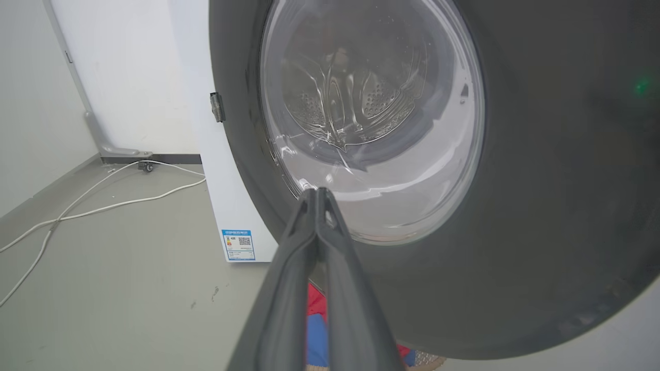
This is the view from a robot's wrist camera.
the point at column 104, row 261 depth (from camera)	68 centimetres.
the point at column 184, row 136 z-depth	107 centimetres.
the point at column 160, row 128 depth value	105 centimetres.
the point at column 159, row 287 camera depth	62 centimetres.
the point at column 216, row 301 depth value	59 centimetres.
the point at column 50, row 89 ↔ the point at column 216, row 301 distance	95 centimetres.
the point at column 50, row 89 z-depth	82 centimetres.
